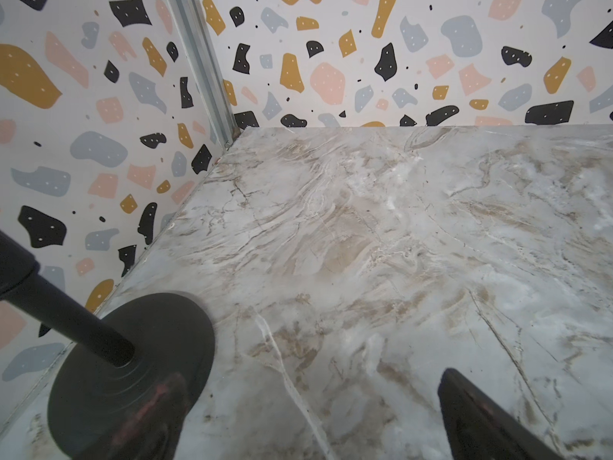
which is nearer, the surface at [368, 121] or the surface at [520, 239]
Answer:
the surface at [520, 239]
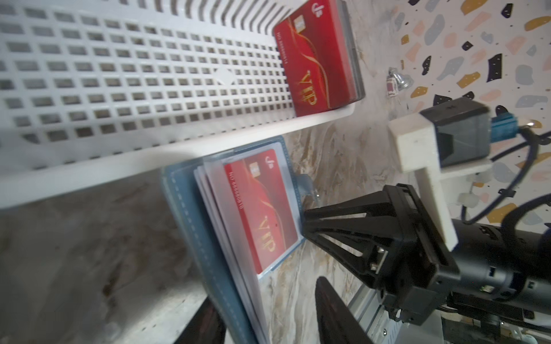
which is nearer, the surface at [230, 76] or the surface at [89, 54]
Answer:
the surface at [89, 54]
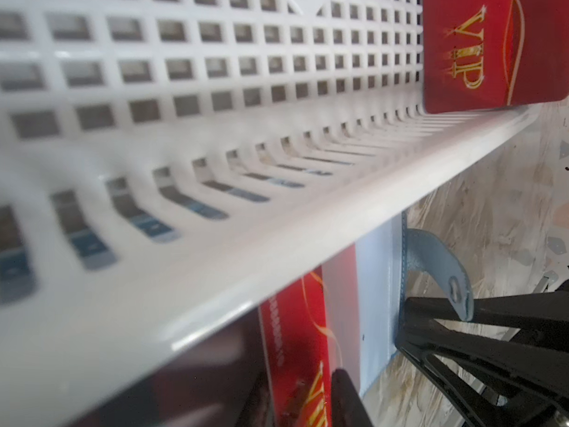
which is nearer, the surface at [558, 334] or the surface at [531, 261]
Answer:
the surface at [558, 334]
